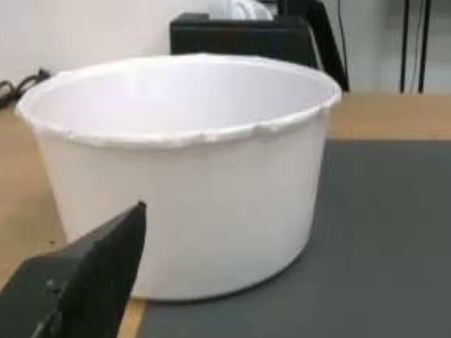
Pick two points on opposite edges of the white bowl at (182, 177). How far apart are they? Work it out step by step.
Physical span ≈ 17.4 cm
Edge pixels: (51, 185), (318, 170)
Span in the image = √((318 − 51)² + (185 − 170)²) = 267 px
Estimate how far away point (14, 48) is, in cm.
80.9
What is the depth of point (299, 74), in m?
0.428
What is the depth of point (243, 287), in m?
0.328
